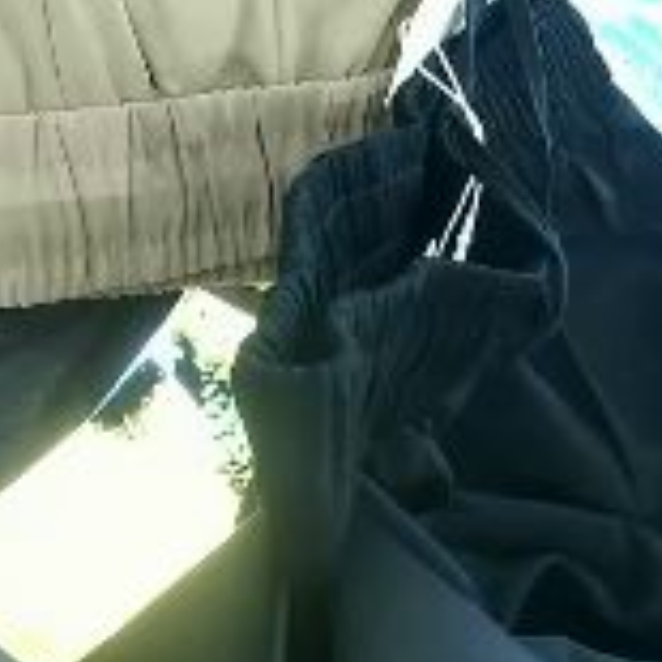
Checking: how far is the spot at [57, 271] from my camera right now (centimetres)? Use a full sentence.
Judging by eye, the spot at [57, 271] is 29.1 cm from the camera.
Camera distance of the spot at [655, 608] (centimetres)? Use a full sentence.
Relative to the camera, the spot at [655, 608] sits at a depth of 32.7 cm.
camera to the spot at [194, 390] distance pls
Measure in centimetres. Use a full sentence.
In this image, the depth of the spot at [194, 390] is roughly 34.9 cm.
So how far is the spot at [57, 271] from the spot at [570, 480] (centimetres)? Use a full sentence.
The spot at [570, 480] lies at a distance from the spot at [57, 271] of about 17.5 cm.
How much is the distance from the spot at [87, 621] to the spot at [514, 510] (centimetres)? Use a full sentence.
The segment joining the spot at [87, 621] and the spot at [514, 510] has a length of 14.2 cm.
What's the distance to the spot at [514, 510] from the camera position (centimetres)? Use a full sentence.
The spot at [514, 510] is at a depth of 32.5 cm.
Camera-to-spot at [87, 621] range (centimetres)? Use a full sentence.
In this image, the depth of the spot at [87, 621] is roughly 32.7 cm.
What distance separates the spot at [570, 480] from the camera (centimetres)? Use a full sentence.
The photo places the spot at [570, 480] at a depth of 33.5 cm.
